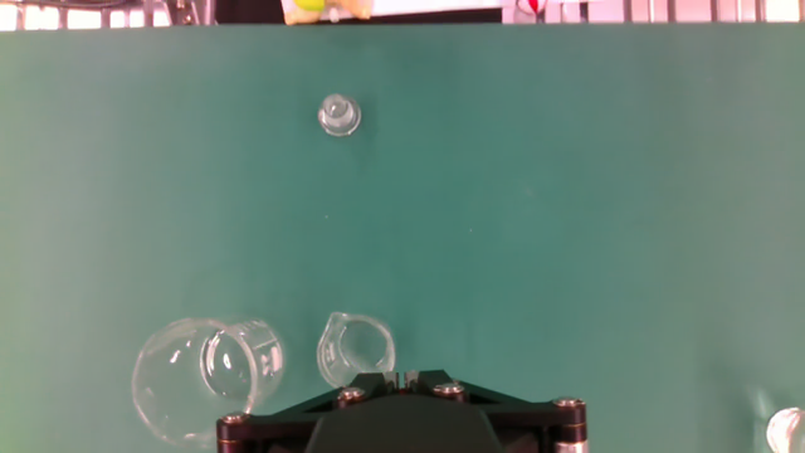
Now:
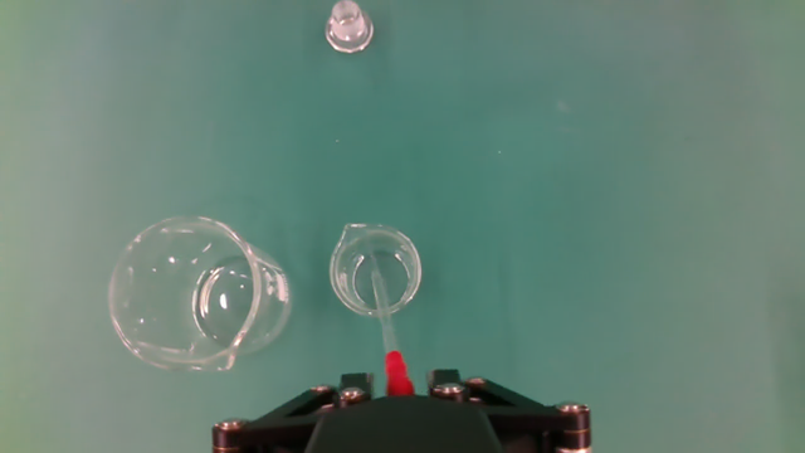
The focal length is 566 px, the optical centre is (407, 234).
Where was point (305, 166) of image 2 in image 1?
[297, 241]
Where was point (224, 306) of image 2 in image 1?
[228, 365]
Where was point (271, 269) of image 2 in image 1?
[267, 334]
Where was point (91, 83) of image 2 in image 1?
[106, 159]
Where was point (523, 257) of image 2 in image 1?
[487, 328]
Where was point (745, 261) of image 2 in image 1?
[680, 336]
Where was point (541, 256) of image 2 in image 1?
[503, 327]
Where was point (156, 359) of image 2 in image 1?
[169, 410]
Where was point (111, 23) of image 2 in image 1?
[122, 102]
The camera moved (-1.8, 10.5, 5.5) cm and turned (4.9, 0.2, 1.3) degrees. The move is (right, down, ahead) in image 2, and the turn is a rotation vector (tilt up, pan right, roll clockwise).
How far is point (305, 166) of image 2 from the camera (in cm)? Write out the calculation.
In image 1: (297, 241)
Lens distortion: small
With the camera's turn undone = (297, 241) rotated by (-4.9, -0.2, -1.3) degrees = (295, 292)
Disparity in y = 292 − 166 = 126 px
Pixels from centre = 292 − 234 = 58 px
Depth = (focal length × move down − pixels from centre × move ahead) / disparity = (566 × 10.5 − 58 × 5.5) / 126 = (5943 − 319) / 126 = 5624 / 126 = 44.6 cm
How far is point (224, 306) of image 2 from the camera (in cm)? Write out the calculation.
In image 1: (228, 365)
Lens distortion: small
With the camera's turn undone = (228, 365) rotated by (-4.9, -0.2, -1.3) degrees = (225, 422)
Disparity in y = 422 − 306 = 116 px
Pixels from centre = 422 − 234 = 188 px
Depth = (focal length × move down − pixels from centre × move ahead) / disparity = (566 × 10.5 − 188 × 5.5) / 116 = (5943 − 1034) / 116 = 4909 / 116 = 42.3 cm
